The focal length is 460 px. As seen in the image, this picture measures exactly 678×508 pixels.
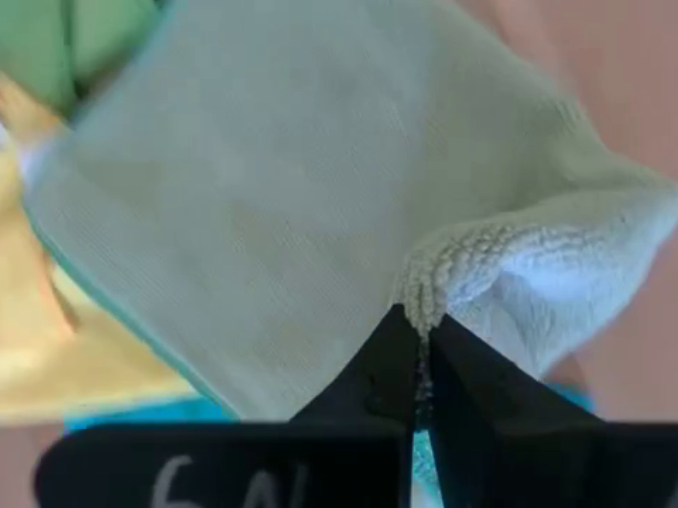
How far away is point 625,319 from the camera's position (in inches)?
6.87

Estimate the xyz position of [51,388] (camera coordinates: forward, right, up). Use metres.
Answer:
(0.275, -0.163, -0.077)

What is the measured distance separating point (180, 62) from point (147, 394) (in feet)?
0.565

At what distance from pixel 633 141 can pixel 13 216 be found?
0.994 ft

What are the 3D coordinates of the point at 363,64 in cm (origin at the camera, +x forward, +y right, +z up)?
(19.7, 1.1, 8.2)

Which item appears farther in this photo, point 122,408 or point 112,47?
point 122,408

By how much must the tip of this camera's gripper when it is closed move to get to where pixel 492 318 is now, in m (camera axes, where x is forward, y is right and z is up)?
(0.024, 0.025, 0.000)

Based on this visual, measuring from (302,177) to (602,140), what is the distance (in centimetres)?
12.7

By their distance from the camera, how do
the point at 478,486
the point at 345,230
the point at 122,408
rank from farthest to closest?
the point at 122,408 → the point at 345,230 → the point at 478,486

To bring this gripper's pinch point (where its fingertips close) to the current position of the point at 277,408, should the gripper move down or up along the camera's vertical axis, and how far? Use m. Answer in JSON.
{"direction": "down", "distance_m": 0.057}

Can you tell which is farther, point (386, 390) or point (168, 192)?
point (168, 192)

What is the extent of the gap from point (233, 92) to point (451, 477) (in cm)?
19.7

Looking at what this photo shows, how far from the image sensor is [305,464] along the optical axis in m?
0.036

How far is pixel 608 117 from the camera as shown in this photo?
165 millimetres

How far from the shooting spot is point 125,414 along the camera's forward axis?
0.271m

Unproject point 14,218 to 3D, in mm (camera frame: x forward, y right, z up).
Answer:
(261, -173, 19)

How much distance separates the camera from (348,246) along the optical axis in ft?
0.699

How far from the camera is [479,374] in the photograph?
7.1 centimetres

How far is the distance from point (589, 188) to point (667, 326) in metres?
0.065

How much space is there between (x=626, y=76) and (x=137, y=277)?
0.761 feet

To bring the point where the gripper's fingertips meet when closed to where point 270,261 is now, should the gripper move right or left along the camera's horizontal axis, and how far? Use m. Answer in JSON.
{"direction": "left", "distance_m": 0.053}

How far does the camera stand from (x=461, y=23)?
0.589ft

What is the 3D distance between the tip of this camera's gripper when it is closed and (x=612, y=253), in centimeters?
7.7

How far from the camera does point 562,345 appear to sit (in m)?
0.149

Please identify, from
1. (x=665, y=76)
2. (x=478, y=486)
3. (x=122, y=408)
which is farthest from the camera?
(x=122, y=408)

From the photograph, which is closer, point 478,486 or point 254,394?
point 478,486

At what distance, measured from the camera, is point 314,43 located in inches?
8.00
